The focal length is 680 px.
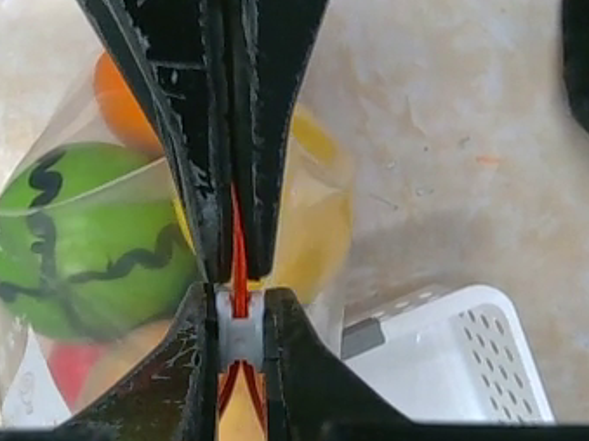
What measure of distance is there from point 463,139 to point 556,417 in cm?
18.6

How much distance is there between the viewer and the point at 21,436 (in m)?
0.033

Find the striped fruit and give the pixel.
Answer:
[87,236]

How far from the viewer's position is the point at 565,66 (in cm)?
39.6

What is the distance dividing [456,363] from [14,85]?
307mm

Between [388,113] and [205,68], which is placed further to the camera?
[388,113]

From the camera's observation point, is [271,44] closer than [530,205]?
Yes

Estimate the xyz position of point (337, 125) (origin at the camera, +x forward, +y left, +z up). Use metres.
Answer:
(0.401, -0.025, 0.056)

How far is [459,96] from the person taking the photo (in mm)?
411

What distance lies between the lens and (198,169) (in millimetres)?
111

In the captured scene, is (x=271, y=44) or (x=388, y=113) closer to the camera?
(x=271, y=44)

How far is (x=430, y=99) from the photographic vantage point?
1.339ft

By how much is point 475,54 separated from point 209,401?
1.211 feet

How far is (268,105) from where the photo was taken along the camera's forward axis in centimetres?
10.6

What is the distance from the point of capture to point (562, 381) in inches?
17.11

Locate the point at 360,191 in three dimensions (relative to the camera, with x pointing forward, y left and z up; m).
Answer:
(0.406, -0.039, 0.017)

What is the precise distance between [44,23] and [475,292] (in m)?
0.273

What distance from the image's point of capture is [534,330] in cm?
42.9
